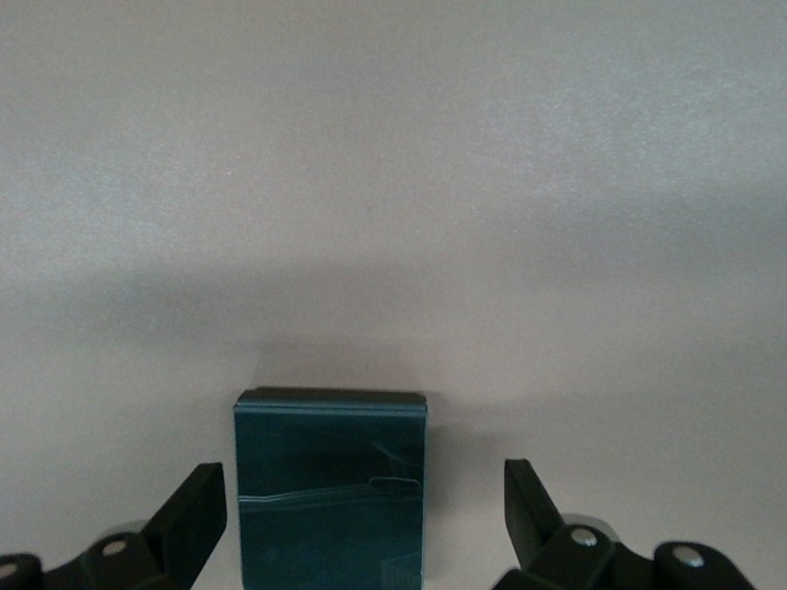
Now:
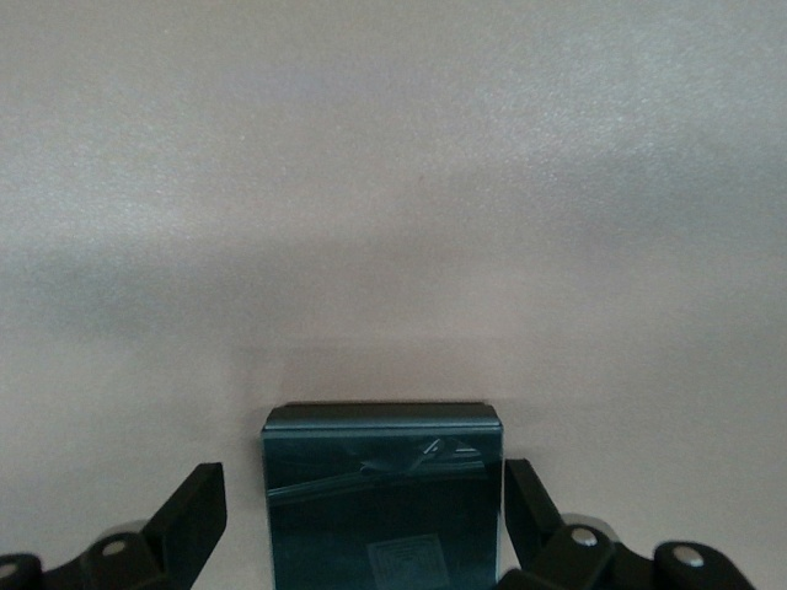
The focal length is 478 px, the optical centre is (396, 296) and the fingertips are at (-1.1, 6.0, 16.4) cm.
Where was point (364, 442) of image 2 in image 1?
[320, 421]
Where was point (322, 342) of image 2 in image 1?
[288, 338]
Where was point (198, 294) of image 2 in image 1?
[190, 295]
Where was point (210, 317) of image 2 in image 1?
[199, 314]
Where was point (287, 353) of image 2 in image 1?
[259, 346]
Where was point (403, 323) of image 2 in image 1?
[356, 325]
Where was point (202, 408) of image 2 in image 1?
[187, 391]
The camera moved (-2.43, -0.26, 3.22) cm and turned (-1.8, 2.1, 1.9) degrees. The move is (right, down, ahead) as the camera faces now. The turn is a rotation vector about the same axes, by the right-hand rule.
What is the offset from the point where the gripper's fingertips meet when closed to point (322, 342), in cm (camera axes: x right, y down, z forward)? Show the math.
Same point in image 1: (288, 338)
Lens distortion: small
With the camera's turn undone = (288, 338) rotated by (1.8, -2.1, -1.9) degrees = (271, 327)
Disparity in x = 271 - 322 = -51 px
Pixels from centre = 271 - 396 = -125 px
Depth = (focal length * move right - pixels from centre * move ahead) / disparity = (478 * (-2.43) - (-125) * 3.22) / (-51) = (-1161.54 - (-402.5)) / (-51) = -759.04 / (-51) = 14.9 cm
Right of the camera = (x - centre x) * depth / focal length = (322 - 396) * 14.9 / 478 = -2.3 cm
Down from the camera = (y - centre y) * depth / focal length = (342 - 296) * 14.9 / 478 = 1.4 cm
From the fingertips = (right, down, depth) - fingertips = (-2.3, 1.4, 14.9) - (-1.1, 6.0, 16.4) = (-1.2, -4.6, -1.5) cm
Between the fingers? no
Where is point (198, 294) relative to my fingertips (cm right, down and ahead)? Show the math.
Same point in image 1: (190, 295)
Lens distortion: small
With the camera's turn undone = (190, 295) rotated by (1.8, -2.1, -1.9) degrees = (169, 287)
Disparity in x = 169 - 198 = -29 px
Pixels from centre = 169 - 396 = -227 px
Depth = (focal length * move right - pixels from centre * move ahead) / disparity = (478 * (-2.43) - (-227) * 3.22) / (-29) = (-1161.54 - (-730.94)) / (-29) = -430.6 / (-29) = 14.8 cm
Right of the camera = (x - centre x) * depth / focal length = (198 - 396) * 14.8 / 478 = -6.1 cm
Down from the camera = (y - centre y) * depth / focal length = (294 - 296) * 14.8 / 478 = -0.1 cm
From the fingertips = (right, down, depth) - fingertips = (-6.1, -0.1, 14.8) - (-1.1, 6.0, 16.4) = (-5.0, -6.1, -1.6) cm
Between the fingers? no
